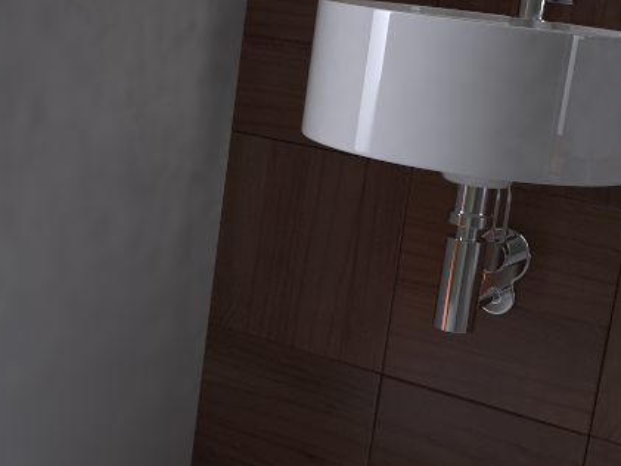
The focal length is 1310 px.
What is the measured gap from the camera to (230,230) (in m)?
2.08

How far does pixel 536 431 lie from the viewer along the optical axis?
6.17 feet

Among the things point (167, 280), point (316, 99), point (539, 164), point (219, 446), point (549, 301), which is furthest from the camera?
point (219, 446)

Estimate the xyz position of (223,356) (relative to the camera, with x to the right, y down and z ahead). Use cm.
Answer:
(-14, 20, 211)

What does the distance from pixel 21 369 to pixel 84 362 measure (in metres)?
0.14

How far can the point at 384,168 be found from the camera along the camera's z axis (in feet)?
6.37

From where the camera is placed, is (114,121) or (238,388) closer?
(114,121)

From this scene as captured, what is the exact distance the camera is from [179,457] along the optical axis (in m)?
2.13

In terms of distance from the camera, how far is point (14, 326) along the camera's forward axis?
168 centimetres

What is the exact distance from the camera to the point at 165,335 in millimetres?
2016

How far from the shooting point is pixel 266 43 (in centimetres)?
201

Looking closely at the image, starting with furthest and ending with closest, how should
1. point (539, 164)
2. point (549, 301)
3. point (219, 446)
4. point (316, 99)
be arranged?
1. point (219, 446)
2. point (549, 301)
3. point (316, 99)
4. point (539, 164)

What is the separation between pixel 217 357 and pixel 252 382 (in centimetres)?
7

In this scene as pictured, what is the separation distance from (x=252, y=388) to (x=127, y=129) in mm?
513

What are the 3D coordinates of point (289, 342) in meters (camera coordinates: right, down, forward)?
(-0.03, 0.17, 2.05)

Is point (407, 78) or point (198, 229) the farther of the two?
point (198, 229)

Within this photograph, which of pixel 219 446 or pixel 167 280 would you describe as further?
pixel 219 446

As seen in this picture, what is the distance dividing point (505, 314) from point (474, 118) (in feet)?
1.66

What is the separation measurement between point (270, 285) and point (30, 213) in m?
0.51

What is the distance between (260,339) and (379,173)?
342 millimetres

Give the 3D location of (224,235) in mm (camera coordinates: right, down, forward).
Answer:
(-137, 4, 2085)

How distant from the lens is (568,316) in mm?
1834

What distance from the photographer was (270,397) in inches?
82.0
